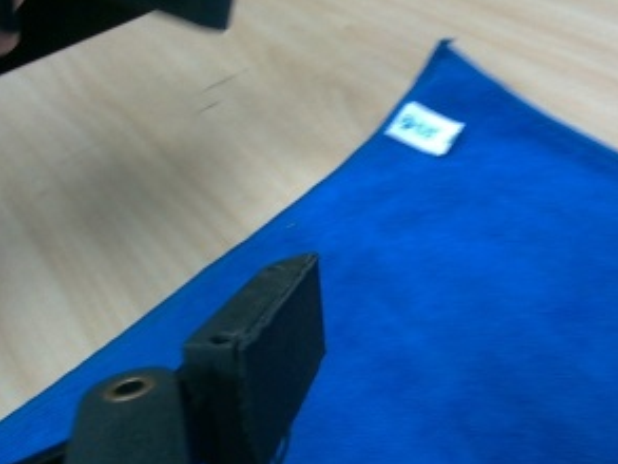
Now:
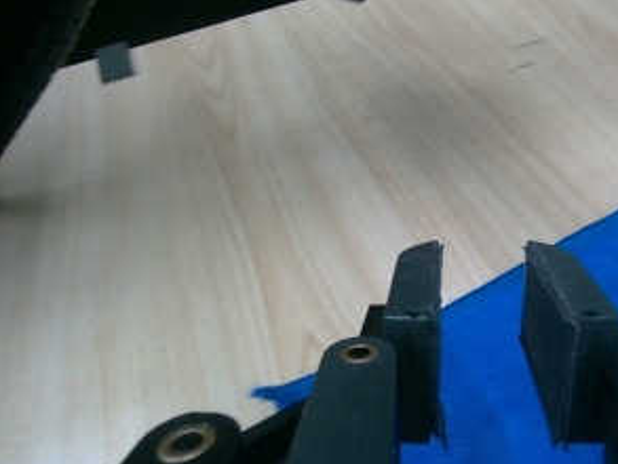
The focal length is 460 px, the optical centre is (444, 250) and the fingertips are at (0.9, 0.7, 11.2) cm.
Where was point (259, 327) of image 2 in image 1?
out of view
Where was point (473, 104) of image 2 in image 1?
[153, 155]
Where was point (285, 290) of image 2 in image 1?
out of view
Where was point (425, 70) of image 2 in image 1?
[111, 131]
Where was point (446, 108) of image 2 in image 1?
[125, 165]
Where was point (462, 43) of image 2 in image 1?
[154, 95]
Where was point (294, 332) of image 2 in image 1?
out of view
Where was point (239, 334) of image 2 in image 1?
out of view
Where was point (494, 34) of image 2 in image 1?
[186, 81]
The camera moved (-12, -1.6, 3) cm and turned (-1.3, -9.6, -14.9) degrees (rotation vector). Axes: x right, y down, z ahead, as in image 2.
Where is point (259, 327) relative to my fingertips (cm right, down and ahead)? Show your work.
In image 1: out of view, so can't triangulate
Estimated depth ≈ 18.1 cm
Right of the camera = (x - centre x) · depth / focal length = (259 - 444) · 18.1 / 460 = -7.3 cm
Down from the camera = (y - centre y) · depth / focal length = (327 - 250) · 18.1 / 460 = 3.0 cm
Offset = (right, down, depth) - fingertips = (-7.3, 3.0, 18.1) - (0.9, 0.7, 11.2) = (-8.2, 2.3, 6.9) cm
Would closing now pinch that exact spot? no
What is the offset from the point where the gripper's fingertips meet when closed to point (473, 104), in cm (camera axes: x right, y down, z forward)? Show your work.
In image 1: (153, 155)
Lens distortion: small
Corrected for the turn = (153, 155) rotated by (1.3, 9.6, 14.9) degrees = (281, 95)
Parallax in x = 281 - 473 = -192 px
Pixels from centre = 281 - 444 = -163 px
Depth = (focal length · move right - pixels from centre · move ahead) / parallax = (460 · (-12) - (-163) · 3) / (-192) = (-5520 - (-489)) / (-192) = -5031 / (-192) = 26.2 cm
Right of the camera = (x - centre x) · depth / focal length = (473 - 444) · 26.2 / 460 = 1.7 cm
Down from the camera = (y - centre y) · depth / focal length = (104 - 250) · 26.2 / 460 = -8.3 cm
Offset = (right, down, depth) - fingertips = (1.7, -8.3, 26.2) - (0.9, 0.7, 11.2) = (0.8, -9.0, 15.0) cm
Would closing now pinch that exact spot? no
